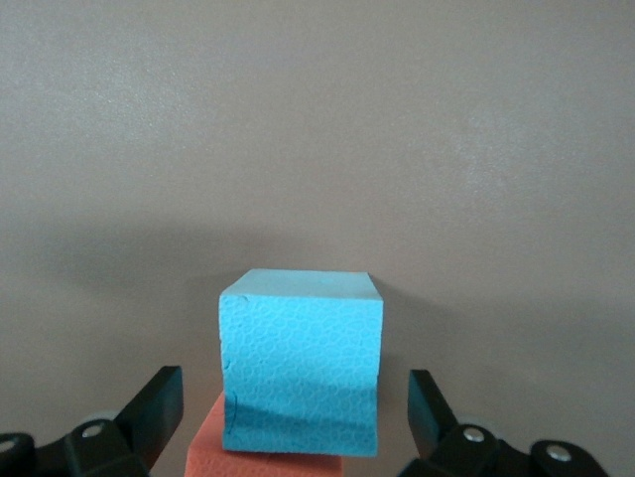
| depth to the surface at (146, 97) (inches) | 7.4 |
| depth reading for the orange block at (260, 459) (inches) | 5.2 |
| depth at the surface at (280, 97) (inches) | 7.3 |
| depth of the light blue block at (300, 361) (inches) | 5.0 |
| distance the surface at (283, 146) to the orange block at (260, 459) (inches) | 5.2 |
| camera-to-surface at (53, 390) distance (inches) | 8.1 |
